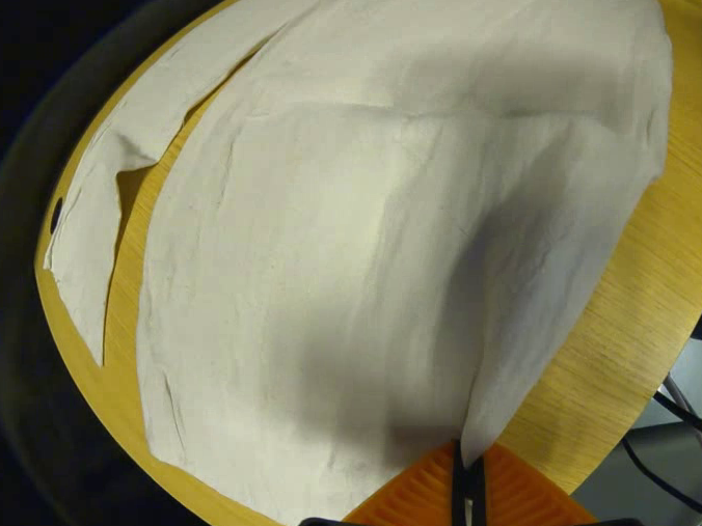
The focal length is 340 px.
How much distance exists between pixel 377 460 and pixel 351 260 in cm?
11.0

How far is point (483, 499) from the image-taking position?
0.238 ft

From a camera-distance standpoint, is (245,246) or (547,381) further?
(245,246)

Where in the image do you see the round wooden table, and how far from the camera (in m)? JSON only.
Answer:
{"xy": [645, 270], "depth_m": 0.101}

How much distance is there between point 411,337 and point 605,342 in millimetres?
86

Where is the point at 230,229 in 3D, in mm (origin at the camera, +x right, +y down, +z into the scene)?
(-65, -21, 167)

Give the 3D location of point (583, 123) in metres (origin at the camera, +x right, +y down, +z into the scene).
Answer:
(0.091, -0.074, 0.107)

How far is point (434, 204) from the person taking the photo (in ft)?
0.423

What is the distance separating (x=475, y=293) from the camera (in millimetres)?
124

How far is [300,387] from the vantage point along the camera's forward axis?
0.152 metres

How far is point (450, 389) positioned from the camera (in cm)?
12.6

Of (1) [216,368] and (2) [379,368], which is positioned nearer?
(2) [379,368]

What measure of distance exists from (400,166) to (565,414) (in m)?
0.147

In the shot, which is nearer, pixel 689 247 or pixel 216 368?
pixel 689 247

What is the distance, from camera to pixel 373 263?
0.454 ft

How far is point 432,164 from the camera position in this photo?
13.0cm

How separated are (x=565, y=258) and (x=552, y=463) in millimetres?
116

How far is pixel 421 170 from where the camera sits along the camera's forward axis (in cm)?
13.2
